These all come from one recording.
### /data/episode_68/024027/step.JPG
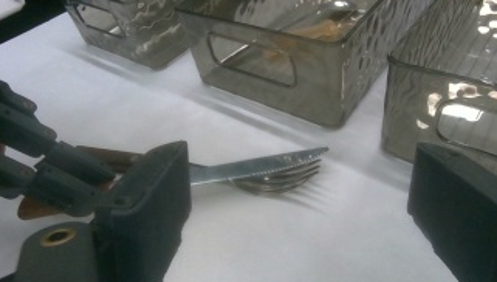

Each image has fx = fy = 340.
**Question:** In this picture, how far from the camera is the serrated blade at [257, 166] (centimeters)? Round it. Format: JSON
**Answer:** {"value_cm": 23}

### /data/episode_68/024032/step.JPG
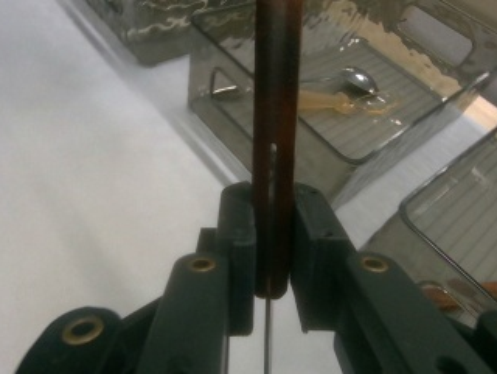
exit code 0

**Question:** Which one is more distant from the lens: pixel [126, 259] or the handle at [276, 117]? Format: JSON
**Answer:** {"value": "pixel [126, 259]"}

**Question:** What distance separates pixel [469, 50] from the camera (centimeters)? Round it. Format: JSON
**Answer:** {"value_cm": 34}

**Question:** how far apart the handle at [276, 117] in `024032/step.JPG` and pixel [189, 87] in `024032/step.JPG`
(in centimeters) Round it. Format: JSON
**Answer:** {"value_cm": 22}

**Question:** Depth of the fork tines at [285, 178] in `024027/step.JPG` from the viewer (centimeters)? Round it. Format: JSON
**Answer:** {"value_cm": 23}

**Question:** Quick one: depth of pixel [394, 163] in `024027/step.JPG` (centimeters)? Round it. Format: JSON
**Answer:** {"value_cm": 23}

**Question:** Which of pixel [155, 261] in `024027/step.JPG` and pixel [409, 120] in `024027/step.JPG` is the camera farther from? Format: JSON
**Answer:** {"value": "pixel [409, 120] in `024027/step.JPG`"}

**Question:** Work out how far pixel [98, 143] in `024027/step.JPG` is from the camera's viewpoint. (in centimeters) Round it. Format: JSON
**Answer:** {"value_cm": 30}

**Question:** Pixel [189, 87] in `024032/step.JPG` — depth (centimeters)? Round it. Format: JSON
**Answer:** {"value_cm": 27}

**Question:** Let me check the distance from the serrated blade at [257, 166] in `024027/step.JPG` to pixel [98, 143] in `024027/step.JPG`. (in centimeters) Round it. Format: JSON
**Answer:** {"value_cm": 15}

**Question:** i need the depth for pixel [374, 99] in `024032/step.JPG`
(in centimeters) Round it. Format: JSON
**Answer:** {"value_cm": 35}

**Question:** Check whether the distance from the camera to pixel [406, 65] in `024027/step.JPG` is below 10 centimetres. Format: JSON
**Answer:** {"value": false}

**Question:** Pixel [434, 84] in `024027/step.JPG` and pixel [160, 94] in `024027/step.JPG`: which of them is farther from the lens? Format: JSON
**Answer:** {"value": "pixel [160, 94] in `024027/step.JPG`"}

